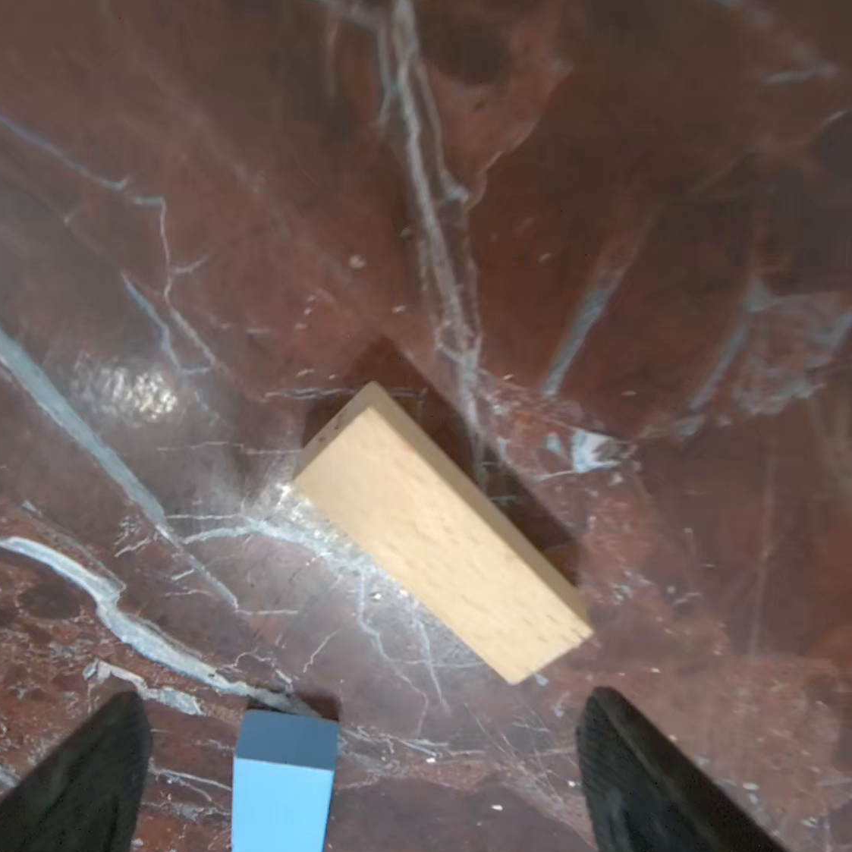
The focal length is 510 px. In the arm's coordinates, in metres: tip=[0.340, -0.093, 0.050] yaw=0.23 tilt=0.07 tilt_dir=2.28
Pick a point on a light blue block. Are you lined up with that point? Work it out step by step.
Light blue block: pixel (284, 795)
Where the gripper would land: (369, 565)
Gap right in the image ≈ -0.025 m
Gap up in the image ≈ -0.067 m
Image right, in the arm's axes = (cos(yaw), sin(yaw)) = (cos(0.23), sin(0.23)) = (0.974, 0.228)
Image up, in the arm's axes = (-sin(yaw), cos(yaw)) = (-0.228, 0.974)
Move = gap right × image right + gap up × image up = -0.025 × (0.974, 0.228) + (-0.067) × (-0.228, 0.974) = (-0.009, -0.071) m
New position = tip + move = (0.340, -0.093) + (-0.009, -0.071) = (0.331, -0.164) m
Distance to move = √((-0.009)² + (-0.071)²) = 0.072 m
Lined up (within 0.02 m)? 0.072 ≥ 0.02, so no
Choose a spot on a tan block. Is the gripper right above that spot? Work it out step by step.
Tan block: pixel (443, 530)
Where the gripper would land: (369, 565)
Gap right in the image ≈ 0.016 m
Gap up in the image ≈ 0.020 m
Image right, in the arm's axes = (cos(yaw), sin(yaw)) = (cos(0.23), sin(0.23)) = (0.974, 0.228)
Image up, in the arm's axes = (-sin(yaw), cos(yaw)) = (-0.228, 0.974)
Move = gap right × image right + gap up × image up = 0.016 × (0.974, 0.228) + 0.020 × (-0.228, 0.974) = (0.011, 0.023) m
New position = tip + move = (0.340, -0.093) + (0.011, 0.023) = (0.351, -0.070) m
Distance to move = √(0.011² + 0.023²) = 0.025 m
Lined up (within 0.02 m)? 0.025 ≥ 0.02, so no
